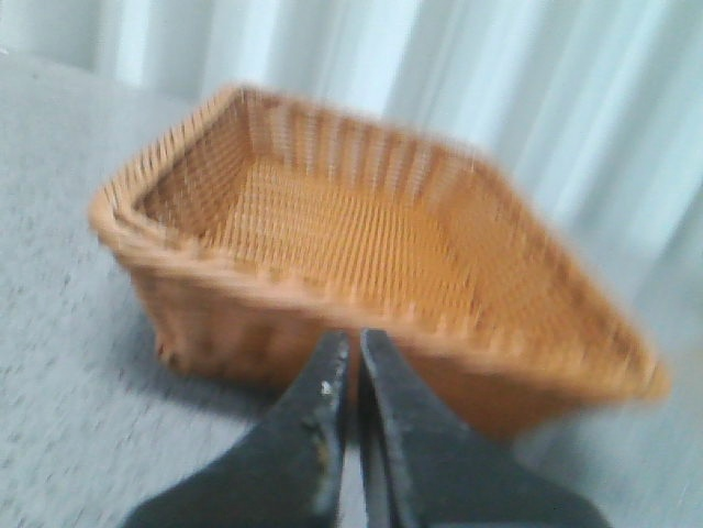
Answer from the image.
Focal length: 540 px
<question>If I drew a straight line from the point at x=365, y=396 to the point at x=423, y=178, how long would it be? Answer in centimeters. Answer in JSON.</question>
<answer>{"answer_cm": 41}</answer>
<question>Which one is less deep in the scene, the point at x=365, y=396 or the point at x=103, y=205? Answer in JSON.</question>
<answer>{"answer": "point at x=365, y=396"}</answer>
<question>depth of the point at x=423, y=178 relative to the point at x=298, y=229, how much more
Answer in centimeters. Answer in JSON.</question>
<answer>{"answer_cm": 13}</answer>
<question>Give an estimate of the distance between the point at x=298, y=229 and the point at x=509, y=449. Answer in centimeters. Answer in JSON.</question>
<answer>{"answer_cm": 19}</answer>
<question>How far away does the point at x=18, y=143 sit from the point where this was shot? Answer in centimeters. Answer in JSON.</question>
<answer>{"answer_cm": 38}</answer>
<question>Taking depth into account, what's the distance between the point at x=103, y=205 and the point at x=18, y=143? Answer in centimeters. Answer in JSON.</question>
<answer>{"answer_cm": 24}</answer>
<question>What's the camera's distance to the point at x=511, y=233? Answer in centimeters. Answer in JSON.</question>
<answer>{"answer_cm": 37}</answer>
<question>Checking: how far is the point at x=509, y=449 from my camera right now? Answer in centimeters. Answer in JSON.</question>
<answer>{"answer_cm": 26}</answer>
